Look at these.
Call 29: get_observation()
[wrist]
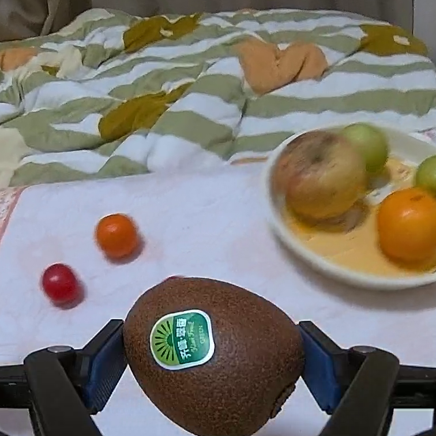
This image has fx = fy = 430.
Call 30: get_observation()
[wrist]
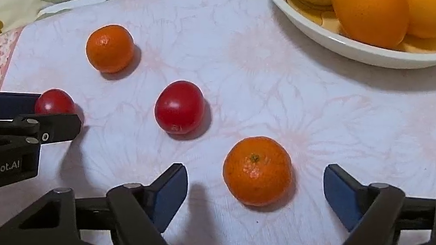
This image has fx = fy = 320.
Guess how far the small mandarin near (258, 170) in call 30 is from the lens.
0.154 metres.
